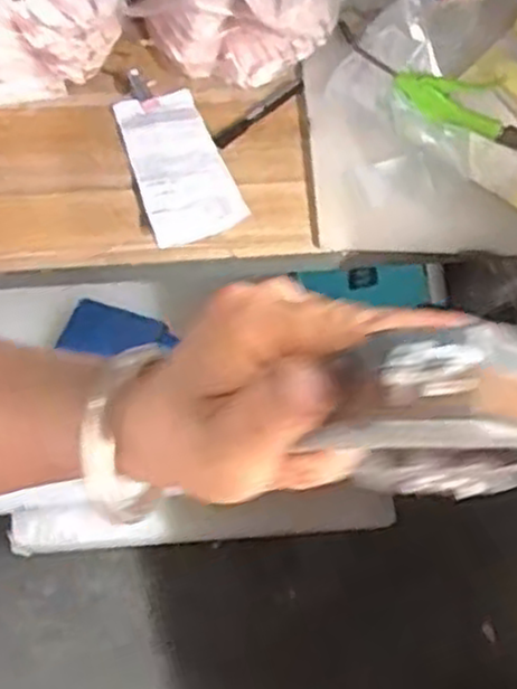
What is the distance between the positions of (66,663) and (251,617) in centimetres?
28.4

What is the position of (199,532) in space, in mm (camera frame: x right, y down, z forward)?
(-89, 281, 1267)

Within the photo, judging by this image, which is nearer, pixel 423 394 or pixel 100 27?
pixel 423 394

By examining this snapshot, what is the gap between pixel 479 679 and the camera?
1.31 meters

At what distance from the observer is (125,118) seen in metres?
0.91

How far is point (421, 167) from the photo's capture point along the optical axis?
3.029 ft

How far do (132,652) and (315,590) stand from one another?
0.967ft

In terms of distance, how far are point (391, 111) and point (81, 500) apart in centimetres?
67.9

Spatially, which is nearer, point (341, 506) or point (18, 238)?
point (18, 238)

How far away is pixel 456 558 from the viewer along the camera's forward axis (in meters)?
1.35

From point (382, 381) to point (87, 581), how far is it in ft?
3.80

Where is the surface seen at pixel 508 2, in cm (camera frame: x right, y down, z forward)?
(31.9, -43.7, 105.0)

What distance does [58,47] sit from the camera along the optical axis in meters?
0.87

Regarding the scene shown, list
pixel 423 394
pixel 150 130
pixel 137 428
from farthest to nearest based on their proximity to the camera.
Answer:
1. pixel 150 130
2. pixel 137 428
3. pixel 423 394

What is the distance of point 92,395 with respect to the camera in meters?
0.33

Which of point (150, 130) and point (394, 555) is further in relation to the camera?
point (394, 555)

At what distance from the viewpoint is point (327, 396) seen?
218mm

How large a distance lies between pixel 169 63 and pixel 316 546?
2.566ft

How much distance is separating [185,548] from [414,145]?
0.72m

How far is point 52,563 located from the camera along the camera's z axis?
124.5 centimetres

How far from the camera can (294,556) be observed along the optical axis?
1.34m

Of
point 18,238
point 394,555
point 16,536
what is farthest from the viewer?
point 394,555

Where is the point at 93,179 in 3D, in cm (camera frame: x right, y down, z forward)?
(-17.5, -17.5, 86.6)
